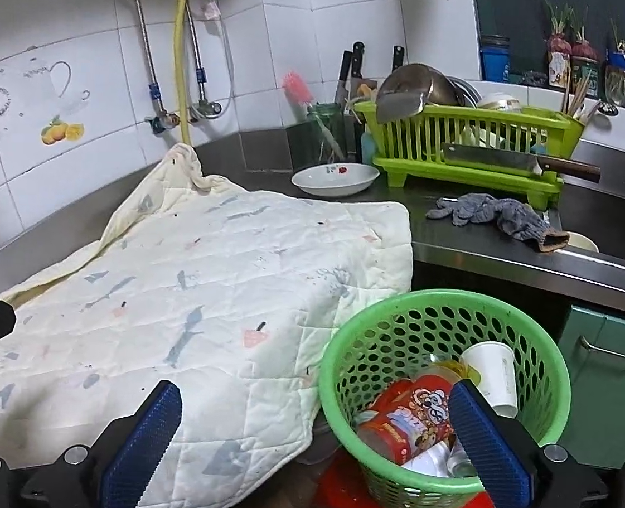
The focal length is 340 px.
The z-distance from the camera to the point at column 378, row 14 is 783mm.
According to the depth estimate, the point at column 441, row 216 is 540mm from the camera.
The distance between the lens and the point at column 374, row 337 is 419mm.
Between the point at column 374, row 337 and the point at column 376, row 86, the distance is 765mm.
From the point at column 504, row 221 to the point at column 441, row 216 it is 109mm.
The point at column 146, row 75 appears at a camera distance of 667mm.
